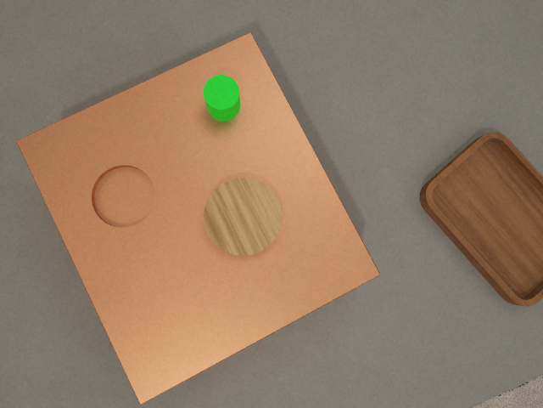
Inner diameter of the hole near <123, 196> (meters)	0.04
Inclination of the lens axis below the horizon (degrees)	82
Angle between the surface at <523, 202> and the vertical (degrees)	90
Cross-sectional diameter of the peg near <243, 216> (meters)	0.04
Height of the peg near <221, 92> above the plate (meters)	0.02
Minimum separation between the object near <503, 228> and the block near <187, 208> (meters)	0.07
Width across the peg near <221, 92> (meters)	0.02
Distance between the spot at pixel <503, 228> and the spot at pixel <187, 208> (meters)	0.23
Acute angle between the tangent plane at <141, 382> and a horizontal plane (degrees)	0
